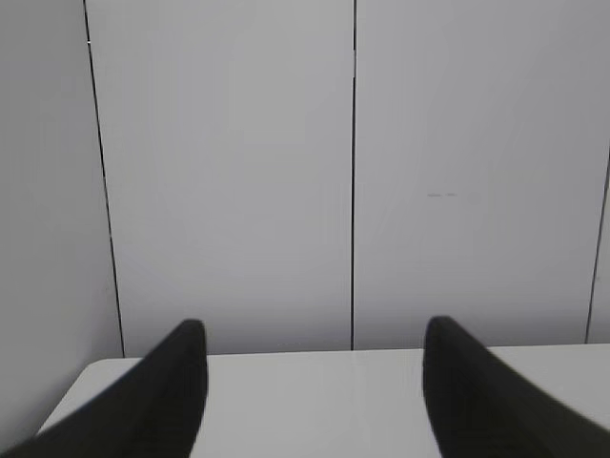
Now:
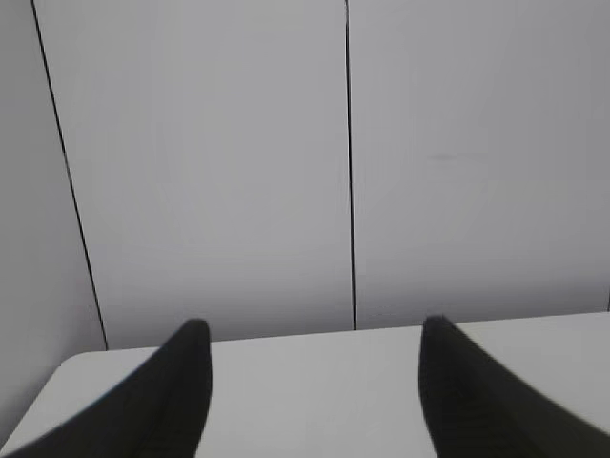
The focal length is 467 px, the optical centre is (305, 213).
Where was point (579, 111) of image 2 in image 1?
[555, 161]
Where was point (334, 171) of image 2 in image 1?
[338, 203]
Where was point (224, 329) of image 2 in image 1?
[232, 344]
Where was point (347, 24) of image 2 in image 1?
[354, 79]
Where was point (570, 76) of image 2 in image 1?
[546, 131]
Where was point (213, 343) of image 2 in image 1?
[222, 354]
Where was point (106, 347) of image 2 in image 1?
[123, 354]
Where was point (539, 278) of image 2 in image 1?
[521, 309]
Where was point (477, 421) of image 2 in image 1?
on the gripper
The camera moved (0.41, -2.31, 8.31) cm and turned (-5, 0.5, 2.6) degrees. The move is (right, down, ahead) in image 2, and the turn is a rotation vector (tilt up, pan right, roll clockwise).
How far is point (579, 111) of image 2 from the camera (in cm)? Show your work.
Match in image 1: (555, 161)
Lens distortion: small
Corrected for the turn = (555, 161) rotated by (5, -0.5, -2.6) degrees = (550, 108)
Parallax in x = 550 - 579 = -29 px
Pixels from centre = 550 - 305 = 245 px
Depth = (focal length · move right - pixels from centre · move ahead) / parallax = (467 · 0.41 - 245 · 8.31) / (-29) = (191.47 - 2035.95) / (-29) = -1844.48 / (-29) = 63.6 cm
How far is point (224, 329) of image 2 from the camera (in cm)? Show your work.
Match in image 1: (232, 344)
Lens distortion: small
Corrected for the turn = (232, 344) rotated by (5, -0.5, -2.6) degrees = (234, 304)
Parallax in y = 304 - 329 = -25 px
Pixels from centre = 304 - 213 = 91 px
Depth = (focal length · move down - pixels from centre · move ahead) / parallax = (467 · (-2.31) - 91 · 8.31) / (-25) = (-1078.77 - 756.21) / (-25) = -1834.98 / (-25) = 73.4 cm
